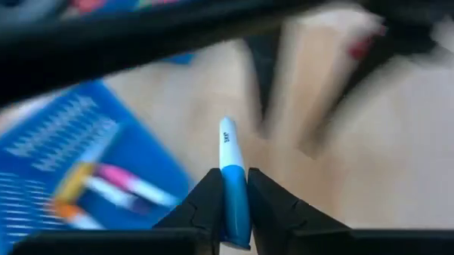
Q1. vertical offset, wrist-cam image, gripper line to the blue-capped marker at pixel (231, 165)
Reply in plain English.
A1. Moving 1.1 cm up aligns it.

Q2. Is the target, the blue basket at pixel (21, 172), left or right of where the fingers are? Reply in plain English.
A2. left

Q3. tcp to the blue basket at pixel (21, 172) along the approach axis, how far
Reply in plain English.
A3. Approx. 8.4 cm.

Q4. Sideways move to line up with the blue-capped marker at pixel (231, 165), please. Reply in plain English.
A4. About 0.3 cm left.

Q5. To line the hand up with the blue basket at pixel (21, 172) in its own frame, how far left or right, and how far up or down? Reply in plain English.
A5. Go 17.2 cm left and 4.1 cm down.

